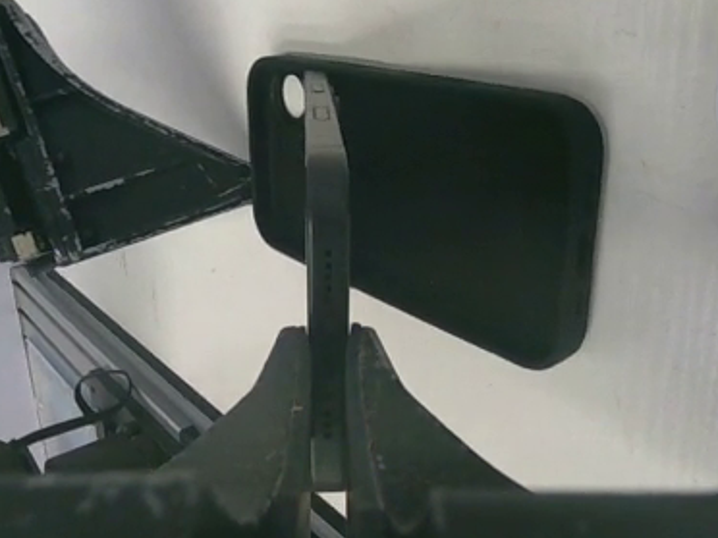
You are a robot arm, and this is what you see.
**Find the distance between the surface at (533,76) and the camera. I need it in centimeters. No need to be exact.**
20 cm

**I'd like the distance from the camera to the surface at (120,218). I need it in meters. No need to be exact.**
0.29 m

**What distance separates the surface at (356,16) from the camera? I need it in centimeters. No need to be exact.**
25 cm

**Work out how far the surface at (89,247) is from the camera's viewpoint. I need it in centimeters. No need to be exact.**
28 cm

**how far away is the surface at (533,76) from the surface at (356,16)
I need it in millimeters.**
74 mm

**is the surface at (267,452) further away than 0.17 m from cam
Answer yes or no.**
no

